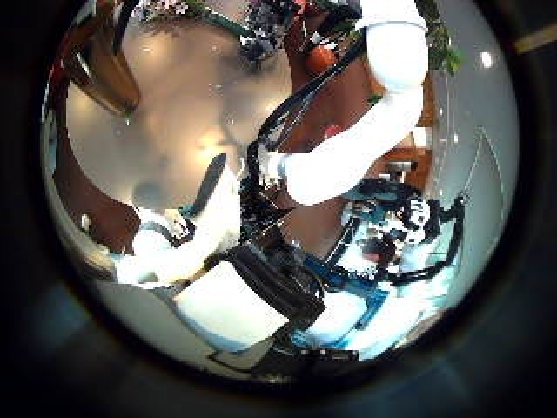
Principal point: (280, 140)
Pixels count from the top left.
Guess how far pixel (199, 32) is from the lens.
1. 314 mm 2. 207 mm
1
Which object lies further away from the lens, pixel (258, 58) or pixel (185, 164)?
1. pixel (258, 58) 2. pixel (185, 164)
1
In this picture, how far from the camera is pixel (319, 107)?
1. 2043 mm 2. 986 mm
1
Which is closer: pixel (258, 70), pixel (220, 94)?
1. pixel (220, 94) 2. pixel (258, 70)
1
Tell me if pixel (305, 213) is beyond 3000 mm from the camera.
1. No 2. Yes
1
